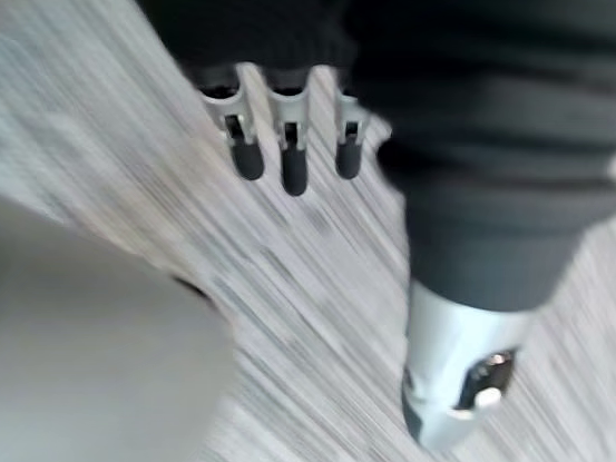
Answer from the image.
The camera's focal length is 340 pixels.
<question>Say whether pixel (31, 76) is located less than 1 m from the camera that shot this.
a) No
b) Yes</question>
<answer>b</answer>
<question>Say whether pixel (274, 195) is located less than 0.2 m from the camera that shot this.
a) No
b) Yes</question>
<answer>a</answer>
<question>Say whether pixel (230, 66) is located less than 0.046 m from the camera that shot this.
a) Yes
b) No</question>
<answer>b</answer>
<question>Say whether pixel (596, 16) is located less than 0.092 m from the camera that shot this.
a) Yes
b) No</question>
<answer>a</answer>
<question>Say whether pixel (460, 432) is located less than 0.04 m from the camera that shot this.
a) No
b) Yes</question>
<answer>a</answer>
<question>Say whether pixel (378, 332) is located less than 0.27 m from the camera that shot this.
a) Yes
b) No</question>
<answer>b</answer>
